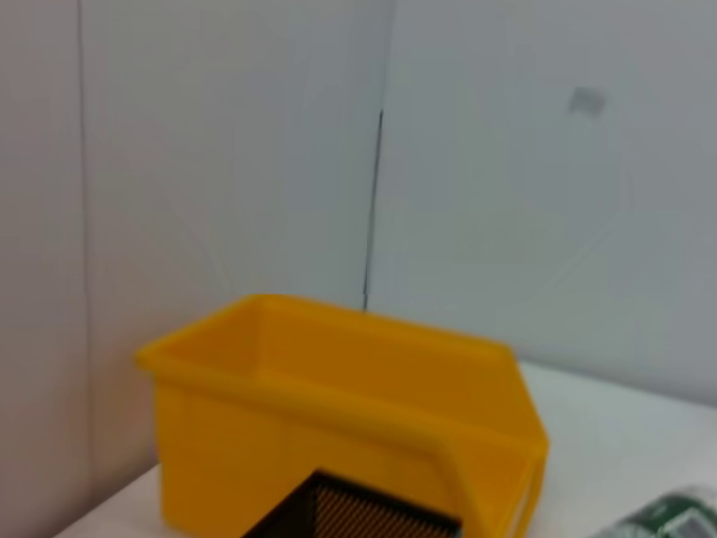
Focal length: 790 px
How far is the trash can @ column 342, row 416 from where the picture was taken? 40.0 centimetres
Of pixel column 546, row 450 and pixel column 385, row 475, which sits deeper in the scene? pixel column 546, row 450
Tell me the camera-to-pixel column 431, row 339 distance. 51.3 centimetres
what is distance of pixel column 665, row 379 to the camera 75.5 centimetres
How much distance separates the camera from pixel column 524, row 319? 79.6 centimetres
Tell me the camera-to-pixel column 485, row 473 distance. 50.7 centimetres
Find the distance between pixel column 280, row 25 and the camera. 60.5 centimetres
